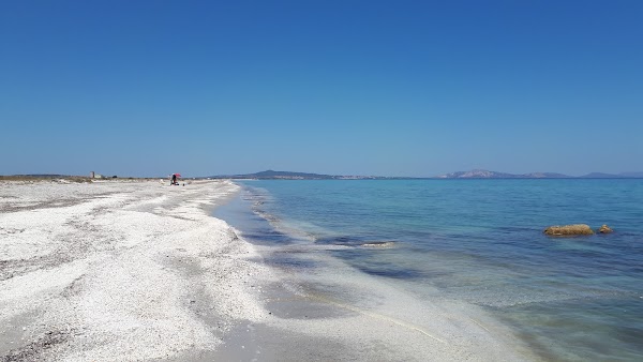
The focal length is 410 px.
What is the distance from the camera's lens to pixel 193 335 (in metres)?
7.80

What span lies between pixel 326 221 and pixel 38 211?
19.1 m

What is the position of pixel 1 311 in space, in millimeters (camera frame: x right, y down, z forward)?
(-6428, 2617, 8219)

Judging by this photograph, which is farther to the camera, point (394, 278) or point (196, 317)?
point (394, 278)

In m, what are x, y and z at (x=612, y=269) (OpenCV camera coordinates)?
(10.98, 3.34, 15.44)

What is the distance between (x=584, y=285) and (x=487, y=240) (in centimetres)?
991

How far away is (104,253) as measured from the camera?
1412 centimetres

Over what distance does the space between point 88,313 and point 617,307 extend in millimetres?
12783

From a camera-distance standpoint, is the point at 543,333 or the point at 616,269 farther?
the point at 616,269

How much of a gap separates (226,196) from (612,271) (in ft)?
184

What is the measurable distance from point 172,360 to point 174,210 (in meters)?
27.0

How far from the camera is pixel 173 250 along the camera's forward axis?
16.1 metres

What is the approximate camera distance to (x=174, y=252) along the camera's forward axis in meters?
15.7

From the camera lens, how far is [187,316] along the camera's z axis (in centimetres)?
885

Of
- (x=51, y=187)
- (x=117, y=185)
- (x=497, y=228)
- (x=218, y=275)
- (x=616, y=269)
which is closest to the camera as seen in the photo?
(x=218, y=275)

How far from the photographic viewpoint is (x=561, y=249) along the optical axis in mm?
19922

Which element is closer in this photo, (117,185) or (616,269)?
(616,269)

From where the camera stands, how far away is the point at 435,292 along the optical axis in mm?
12016

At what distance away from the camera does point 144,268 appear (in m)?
12.6

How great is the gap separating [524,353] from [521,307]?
9.91 feet

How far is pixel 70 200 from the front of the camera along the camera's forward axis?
33125mm

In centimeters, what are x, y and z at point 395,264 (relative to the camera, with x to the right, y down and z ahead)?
(296, 330, 1625)

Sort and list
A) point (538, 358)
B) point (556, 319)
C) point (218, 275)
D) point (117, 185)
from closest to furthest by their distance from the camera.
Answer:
point (538, 358), point (556, 319), point (218, 275), point (117, 185)
